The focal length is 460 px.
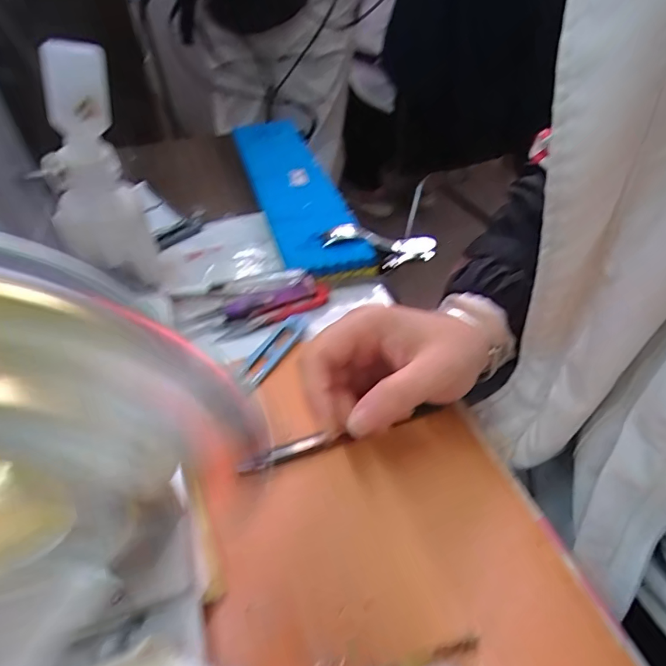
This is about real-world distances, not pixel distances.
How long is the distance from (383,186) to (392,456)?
153.3 centimetres

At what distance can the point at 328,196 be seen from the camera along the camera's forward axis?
0.49 metres

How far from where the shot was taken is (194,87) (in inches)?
41.80

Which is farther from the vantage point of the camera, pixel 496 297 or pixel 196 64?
pixel 196 64

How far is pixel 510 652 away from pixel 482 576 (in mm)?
33

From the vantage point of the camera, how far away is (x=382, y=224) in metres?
1.74

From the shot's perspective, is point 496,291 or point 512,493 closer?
point 512,493

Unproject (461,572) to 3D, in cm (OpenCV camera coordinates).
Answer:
(6.6, 12.2, 23.7)

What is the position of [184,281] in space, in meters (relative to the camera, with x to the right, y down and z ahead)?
(-0.137, -0.048, 0.428)

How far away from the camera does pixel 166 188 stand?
631 mm

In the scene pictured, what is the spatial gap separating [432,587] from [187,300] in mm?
278

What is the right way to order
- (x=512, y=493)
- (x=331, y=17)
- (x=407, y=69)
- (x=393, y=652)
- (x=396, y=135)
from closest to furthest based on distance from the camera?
(x=393, y=652) → (x=512, y=493) → (x=331, y=17) → (x=407, y=69) → (x=396, y=135)

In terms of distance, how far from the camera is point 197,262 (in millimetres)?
448

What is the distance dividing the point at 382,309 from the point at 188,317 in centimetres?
18.7

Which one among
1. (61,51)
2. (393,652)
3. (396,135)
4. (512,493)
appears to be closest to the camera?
(393,652)

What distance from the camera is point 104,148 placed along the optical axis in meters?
0.34

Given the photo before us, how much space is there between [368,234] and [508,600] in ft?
1.02

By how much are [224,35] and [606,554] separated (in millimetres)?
1097

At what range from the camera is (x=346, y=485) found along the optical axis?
26.7cm

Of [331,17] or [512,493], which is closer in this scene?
[512,493]

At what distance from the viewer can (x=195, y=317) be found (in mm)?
384

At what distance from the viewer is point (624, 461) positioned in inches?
8.91

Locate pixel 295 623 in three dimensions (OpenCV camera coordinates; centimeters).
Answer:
(-1.8, 13.9, 22.3)
